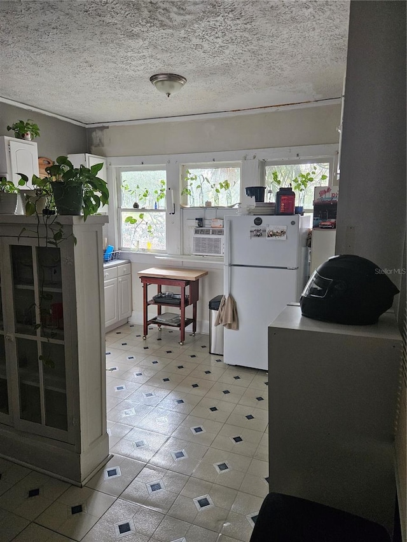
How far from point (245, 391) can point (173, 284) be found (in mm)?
1537

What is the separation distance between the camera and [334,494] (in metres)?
1.34

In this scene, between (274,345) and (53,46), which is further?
(53,46)

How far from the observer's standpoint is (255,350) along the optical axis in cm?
366

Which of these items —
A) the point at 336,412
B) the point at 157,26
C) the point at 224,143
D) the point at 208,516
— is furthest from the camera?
the point at 224,143

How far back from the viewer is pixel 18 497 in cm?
201

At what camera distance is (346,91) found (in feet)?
5.66

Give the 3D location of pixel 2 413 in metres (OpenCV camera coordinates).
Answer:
(-1.29, 0.92, 2.36)

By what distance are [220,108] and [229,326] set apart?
2.46 m

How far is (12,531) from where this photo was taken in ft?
5.86

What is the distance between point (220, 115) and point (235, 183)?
2.63 ft

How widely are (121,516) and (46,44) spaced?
118 inches

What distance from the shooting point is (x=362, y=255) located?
1753mm

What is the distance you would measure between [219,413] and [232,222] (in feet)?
5.77

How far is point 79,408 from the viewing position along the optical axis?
6.83 feet

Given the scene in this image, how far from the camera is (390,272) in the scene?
168 cm

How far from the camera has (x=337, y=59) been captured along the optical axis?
9.16 ft

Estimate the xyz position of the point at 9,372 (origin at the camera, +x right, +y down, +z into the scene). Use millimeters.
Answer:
(-1198, 629, 2266)

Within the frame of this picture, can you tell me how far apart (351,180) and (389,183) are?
0.54 ft

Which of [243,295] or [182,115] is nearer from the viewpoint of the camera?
[243,295]

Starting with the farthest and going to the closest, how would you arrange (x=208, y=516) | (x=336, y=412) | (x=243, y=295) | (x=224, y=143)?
1. (x=224, y=143)
2. (x=243, y=295)
3. (x=208, y=516)
4. (x=336, y=412)

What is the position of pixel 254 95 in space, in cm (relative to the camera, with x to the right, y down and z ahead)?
(51, -176, 367)

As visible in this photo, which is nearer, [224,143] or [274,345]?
[274,345]
